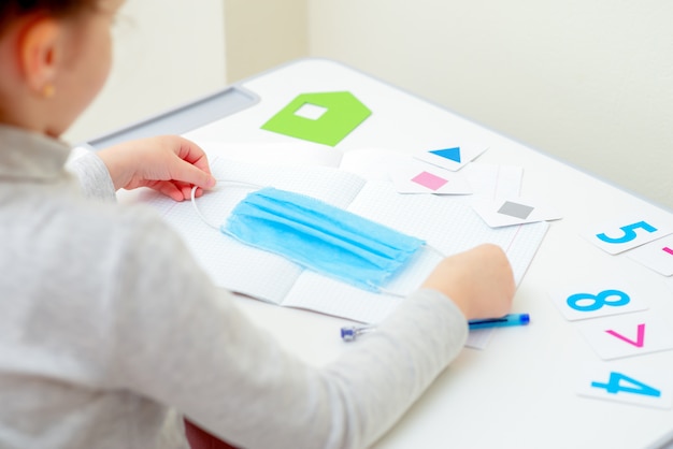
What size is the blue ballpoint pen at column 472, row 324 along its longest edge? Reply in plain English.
Around 137 mm, longest side.
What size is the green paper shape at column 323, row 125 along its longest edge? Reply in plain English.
Around 102 mm, longest side.
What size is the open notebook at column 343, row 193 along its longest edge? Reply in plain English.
Around 316 mm, longest side.
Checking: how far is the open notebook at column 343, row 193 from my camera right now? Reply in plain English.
Close to 1098 mm.
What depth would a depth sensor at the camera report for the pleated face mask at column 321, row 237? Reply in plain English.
I'd estimate 1043 mm.
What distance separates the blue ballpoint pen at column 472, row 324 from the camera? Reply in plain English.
Maybe 966 mm.
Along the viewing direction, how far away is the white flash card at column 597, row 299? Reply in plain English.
Estimated at 995 mm.
